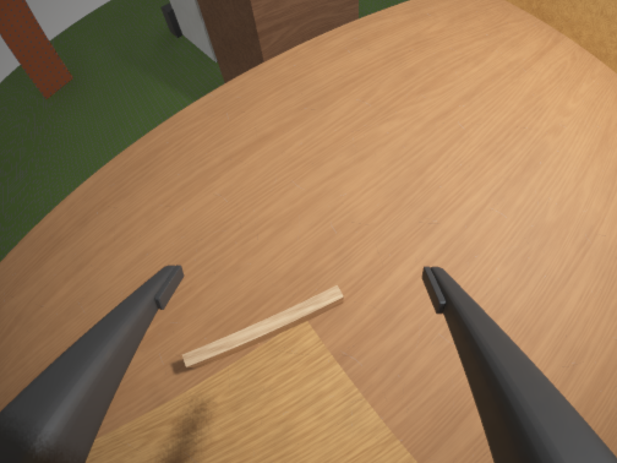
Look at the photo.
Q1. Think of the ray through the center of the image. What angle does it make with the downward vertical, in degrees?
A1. about 25°

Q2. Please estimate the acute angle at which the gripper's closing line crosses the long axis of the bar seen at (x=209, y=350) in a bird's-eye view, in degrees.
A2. about 26°

